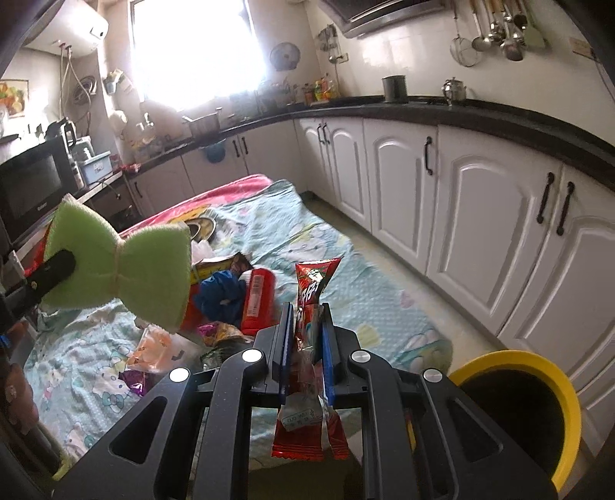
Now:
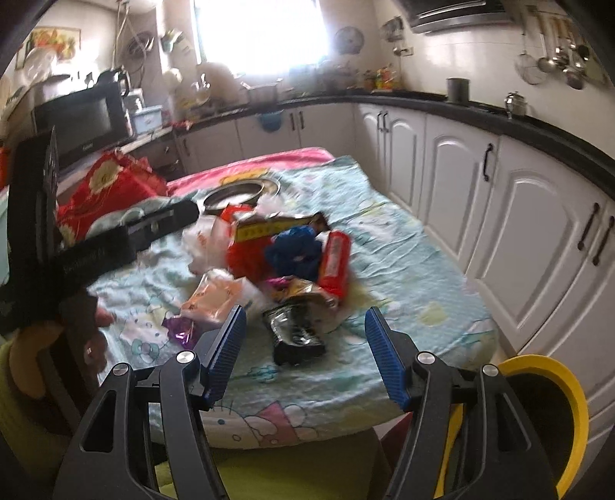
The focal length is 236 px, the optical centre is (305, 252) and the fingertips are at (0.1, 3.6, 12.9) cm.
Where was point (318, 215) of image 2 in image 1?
[238, 256]
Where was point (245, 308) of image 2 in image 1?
[179, 357]
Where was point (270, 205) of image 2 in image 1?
[198, 251]
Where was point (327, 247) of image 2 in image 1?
[249, 287]
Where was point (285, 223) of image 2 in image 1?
[209, 269]
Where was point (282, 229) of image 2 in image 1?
[207, 275]
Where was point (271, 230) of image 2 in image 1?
[199, 277]
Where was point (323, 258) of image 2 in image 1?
[246, 299]
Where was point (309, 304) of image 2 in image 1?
[236, 345]
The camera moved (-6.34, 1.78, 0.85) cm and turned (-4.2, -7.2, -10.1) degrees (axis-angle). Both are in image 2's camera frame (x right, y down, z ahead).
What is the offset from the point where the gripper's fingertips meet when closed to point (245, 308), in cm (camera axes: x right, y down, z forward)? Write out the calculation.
Same point in image 1: (179, 357)
Lens distortion: too large to triangulate
Depth ≈ 21.7 cm
Right of the camera ≈ -5.8 cm
Down from the camera ≈ 5.3 cm
From the fingertips = (right, down, depth) − fingertips = (-5.8, 5.3, 21.7) − (0.1, 3.6, 12.9) = (-5.9, 1.7, 8.8) cm
Between the fingers? no
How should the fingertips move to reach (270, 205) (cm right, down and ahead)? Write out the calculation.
Same point in image 1: (198, 251)
Lens distortion: too large to triangulate
Depth ≈ 33.4 cm
Right of the camera ≈ -5.2 cm
Down from the camera ≈ -6.8 cm
From the fingertips = (right, down, depth) − fingertips = (-5.2, -6.8, 33.4) − (0.1, 3.6, 12.9) = (-5.3, -10.4, 20.5) cm
Between the fingers? no
